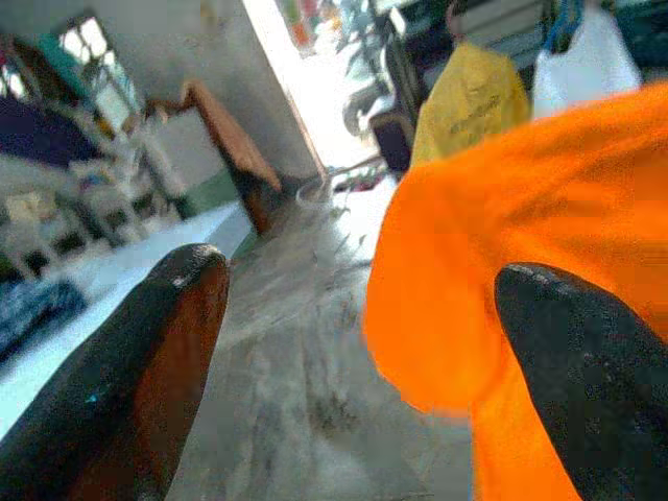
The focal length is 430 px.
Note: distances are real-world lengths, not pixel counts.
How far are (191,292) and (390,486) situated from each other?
97.7 cm

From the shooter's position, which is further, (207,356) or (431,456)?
(431,456)

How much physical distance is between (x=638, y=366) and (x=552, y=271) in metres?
0.03

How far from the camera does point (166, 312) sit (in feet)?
0.23

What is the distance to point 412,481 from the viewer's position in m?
0.90

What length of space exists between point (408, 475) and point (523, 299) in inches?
37.75

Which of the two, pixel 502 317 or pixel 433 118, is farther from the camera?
pixel 433 118

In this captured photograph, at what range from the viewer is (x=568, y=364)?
72 millimetres

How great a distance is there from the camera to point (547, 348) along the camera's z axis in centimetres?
7.9

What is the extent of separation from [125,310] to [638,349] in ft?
0.27

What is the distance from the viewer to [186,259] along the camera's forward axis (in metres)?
0.08

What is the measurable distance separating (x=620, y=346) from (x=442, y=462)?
0.97m

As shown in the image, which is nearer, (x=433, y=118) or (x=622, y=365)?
(x=622, y=365)

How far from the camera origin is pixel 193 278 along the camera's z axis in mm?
78

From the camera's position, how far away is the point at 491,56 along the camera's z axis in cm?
91.0

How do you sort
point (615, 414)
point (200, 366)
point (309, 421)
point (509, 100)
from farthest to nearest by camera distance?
1. point (309, 421)
2. point (509, 100)
3. point (200, 366)
4. point (615, 414)

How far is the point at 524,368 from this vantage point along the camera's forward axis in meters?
0.09

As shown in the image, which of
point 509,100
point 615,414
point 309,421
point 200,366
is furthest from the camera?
point 309,421

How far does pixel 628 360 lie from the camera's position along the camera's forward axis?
0.209ft

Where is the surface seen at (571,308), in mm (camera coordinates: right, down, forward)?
(42, 11, 75)

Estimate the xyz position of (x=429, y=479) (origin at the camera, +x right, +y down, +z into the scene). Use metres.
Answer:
(0.196, 0.486, 0.889)

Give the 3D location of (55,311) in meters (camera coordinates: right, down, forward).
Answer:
(-0.270, 0.060, 0.404)
